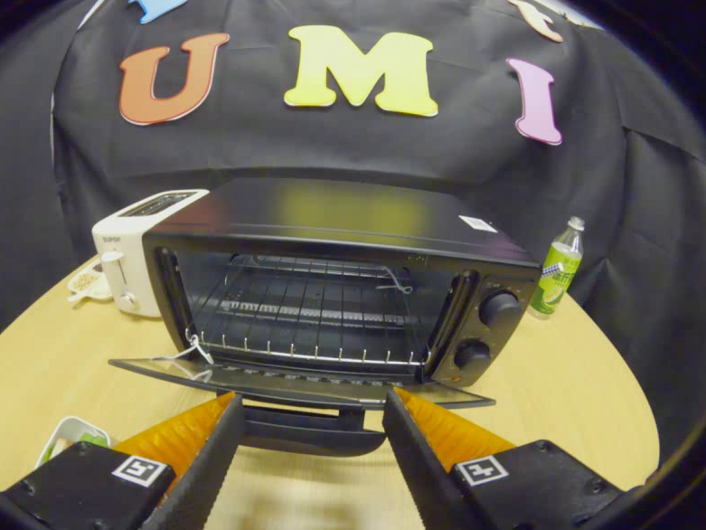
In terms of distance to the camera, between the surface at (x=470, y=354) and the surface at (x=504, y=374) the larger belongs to the surface at (x=504, y=374).
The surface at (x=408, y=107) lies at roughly 54.9 cm from the camera.
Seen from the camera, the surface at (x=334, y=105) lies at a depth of 53.5 cm.
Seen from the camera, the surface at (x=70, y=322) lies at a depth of 28.1 cm.
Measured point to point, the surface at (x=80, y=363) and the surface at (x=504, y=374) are 55.1 cm apart.
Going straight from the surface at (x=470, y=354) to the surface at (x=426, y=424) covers 14.6 cm.
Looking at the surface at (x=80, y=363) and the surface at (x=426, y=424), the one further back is the surface at (x=80, y=363).
